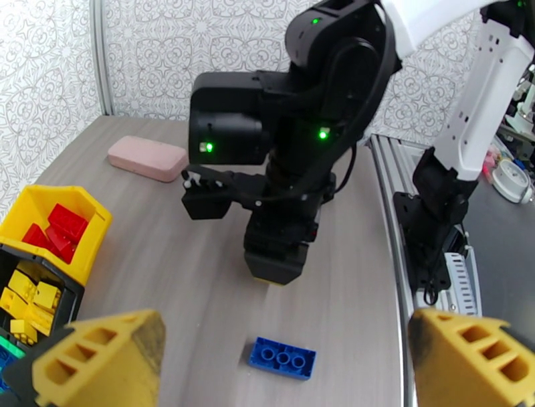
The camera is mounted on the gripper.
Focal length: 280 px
Is pulling the red lego seen at (71,225) to the left in the photo a way to move it away from the blue lego seen at (273,357)?
[1] no [2] yes

2

Does a band rising from the image's bottom edge touch the red lego seen at (71,225) before it touches the blue lego seen at (273,357)?
[1] no [2] yes

1

To keep a tool well away from the red lego seen at (71,225), on which side of the blue lego seen at (273,357) should it wait, right or left in the image?
[1] left [2] right

2

